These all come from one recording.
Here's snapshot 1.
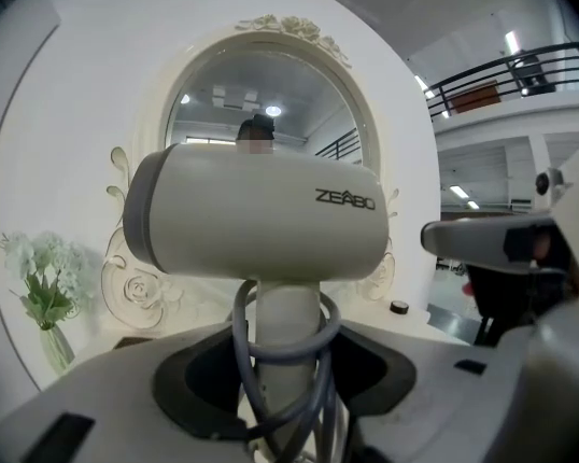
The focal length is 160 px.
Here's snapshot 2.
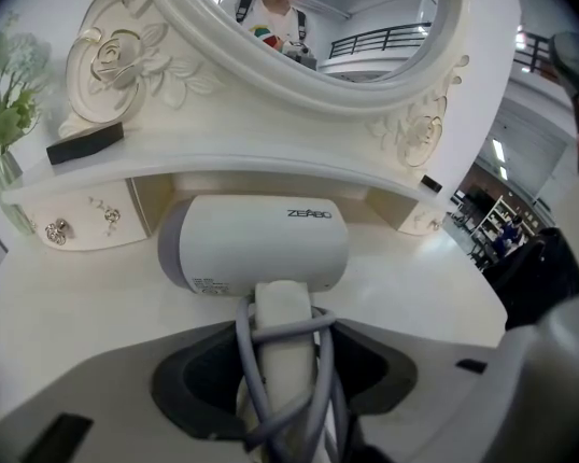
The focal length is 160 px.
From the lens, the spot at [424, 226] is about 0.283 m away.
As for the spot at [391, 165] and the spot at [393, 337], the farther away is the spot at [391, 165].
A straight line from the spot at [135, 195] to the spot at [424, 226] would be 0.453 m long.
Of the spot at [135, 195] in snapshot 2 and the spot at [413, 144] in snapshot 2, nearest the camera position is the spot at [135, 195] in snapshot 2.
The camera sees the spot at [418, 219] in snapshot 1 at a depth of 0.477 m.
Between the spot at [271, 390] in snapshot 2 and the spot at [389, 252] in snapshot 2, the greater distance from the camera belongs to the spot at [389, 252] in snapshot 2.
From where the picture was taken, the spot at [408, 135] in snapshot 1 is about 0.469 m away.
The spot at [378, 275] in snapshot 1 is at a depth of 0.384 m.
